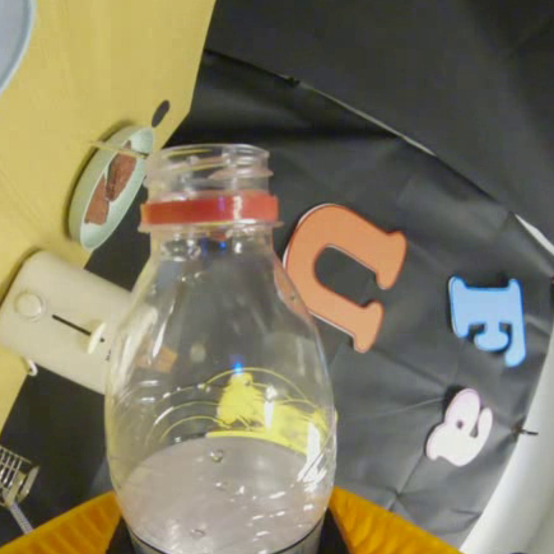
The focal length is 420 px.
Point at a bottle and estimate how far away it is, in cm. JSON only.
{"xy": [220, 392], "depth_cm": 8.8}
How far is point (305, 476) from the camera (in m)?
0.091
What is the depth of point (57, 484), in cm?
71.1
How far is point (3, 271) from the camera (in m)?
0.420
